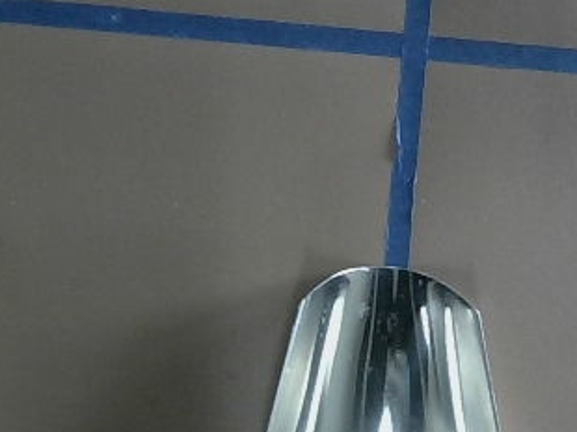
Estimate depth: the point at column 553, row 401.

34.0 centimetres

For this image, determine the depth of the point at column 77, row 298.

35.2 centimetres

distance from camera to the point at column 313, row 285?

34.6 centimetres

What's the straight distance from the point at column 561, row 120 over to the point at column 473, row 25?

5.2 centimetres

